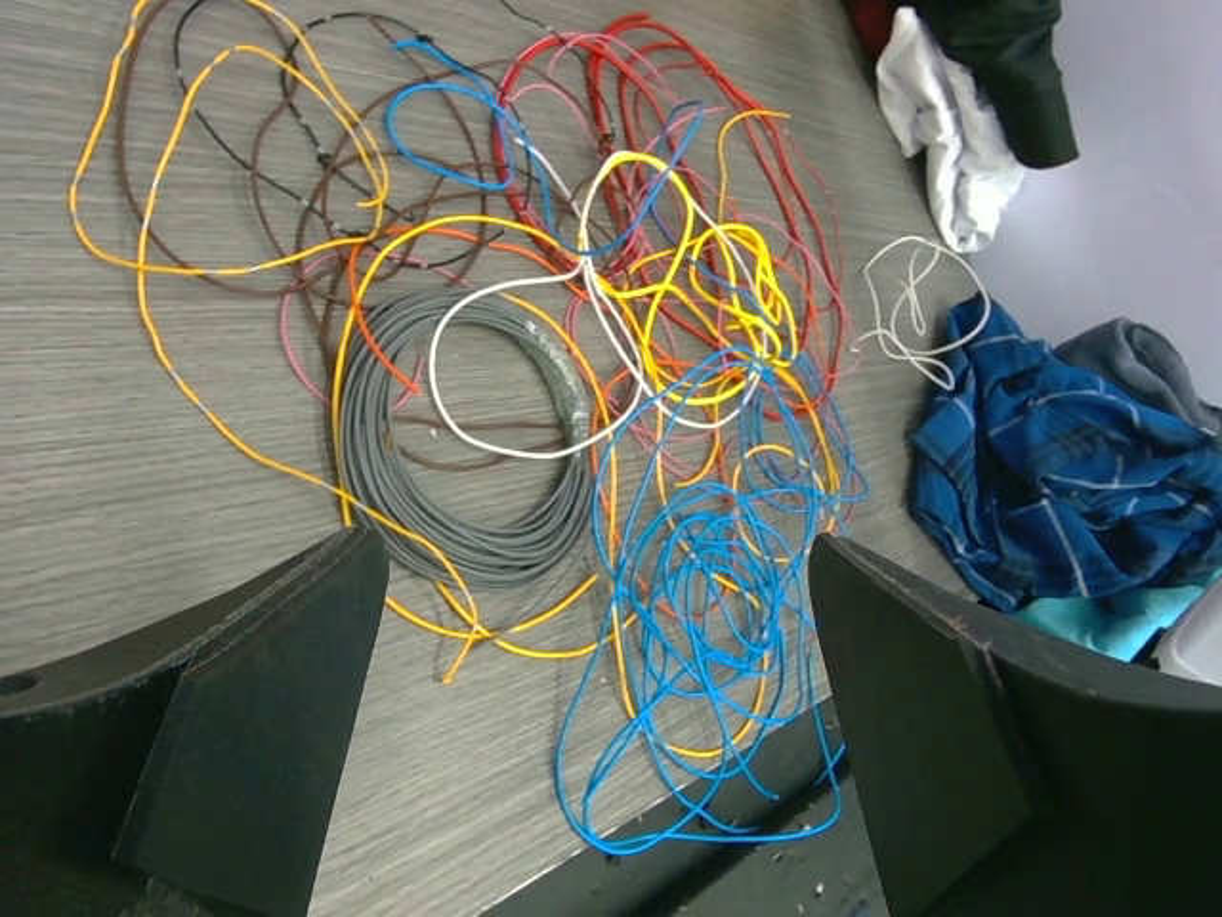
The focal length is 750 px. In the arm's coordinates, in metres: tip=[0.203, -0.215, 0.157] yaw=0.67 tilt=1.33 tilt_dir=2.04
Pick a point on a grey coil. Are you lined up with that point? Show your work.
Grey coil: pixel (468, 480)
Going straight down, the gripper lands at: (333, 638)
Error right in the image ≈ 0.044 m
Error up in the image ≈ 0.066 m
Image right, in the arm's axes = (cos(yaw), sin(yaw)) = (cos(0.67), sin(0.67)) = (0.784, 0.621)
Image up, in the arm's axes = (-sin(yaw), cos(yaw)) = (-0.621, 0.784)
Move = error right · image right + error up · image up = 0.044 · (0.784, 0.621) + 0.066 · (-0.621, 0.784) = (-0.006, 0.079) m
New position = tip + move = (0.203, -0.215) + (-0.006, 0.079) = (0.197, -0.136) m
Length of the move = √((-0.006)² + 0.079²) = 0.079 m
Lined up (within 0.02 m)? 0.079 ≥ 0.02, so no
